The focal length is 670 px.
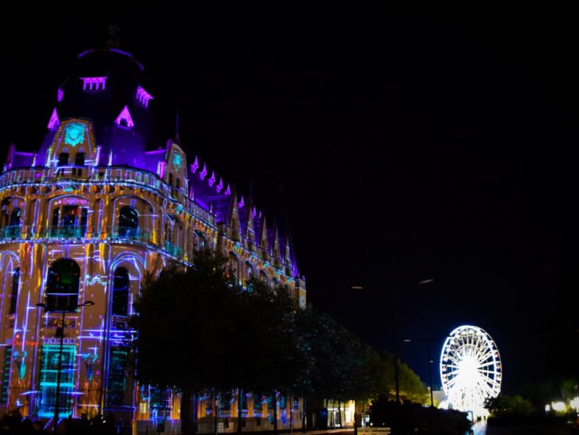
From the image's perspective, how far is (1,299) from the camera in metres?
57.2

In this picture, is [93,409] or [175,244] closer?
[93,409]

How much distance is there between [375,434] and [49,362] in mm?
36772

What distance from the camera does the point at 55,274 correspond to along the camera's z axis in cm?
5712

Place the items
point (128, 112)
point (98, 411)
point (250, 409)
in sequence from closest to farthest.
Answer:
point (98, 411), point (128, 112), point (250, 409)

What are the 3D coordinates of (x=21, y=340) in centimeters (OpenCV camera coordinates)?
(-2240, 1030, 5484)

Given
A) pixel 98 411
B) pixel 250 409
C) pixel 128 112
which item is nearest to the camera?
pixel 98 411

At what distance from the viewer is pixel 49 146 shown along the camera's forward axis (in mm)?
60831

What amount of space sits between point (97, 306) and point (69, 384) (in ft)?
21.5

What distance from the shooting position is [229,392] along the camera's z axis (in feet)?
176

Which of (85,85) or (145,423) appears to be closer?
(145,423)

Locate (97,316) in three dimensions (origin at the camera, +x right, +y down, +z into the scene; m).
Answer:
(-16.11, 8.31, 55.31)

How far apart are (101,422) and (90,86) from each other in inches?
1404

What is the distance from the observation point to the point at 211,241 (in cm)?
7381

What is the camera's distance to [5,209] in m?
59.8

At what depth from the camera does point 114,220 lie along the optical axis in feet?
191

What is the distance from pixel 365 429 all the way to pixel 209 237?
49.0 meters

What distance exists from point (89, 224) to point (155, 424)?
1812 centimetres

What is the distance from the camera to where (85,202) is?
2308 inches

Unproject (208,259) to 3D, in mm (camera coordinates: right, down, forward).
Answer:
(-6353, 3286, 52094)

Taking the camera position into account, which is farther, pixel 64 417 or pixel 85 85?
pixel 85 85

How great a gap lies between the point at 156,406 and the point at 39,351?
1107 centimetres

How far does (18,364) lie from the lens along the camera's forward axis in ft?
178
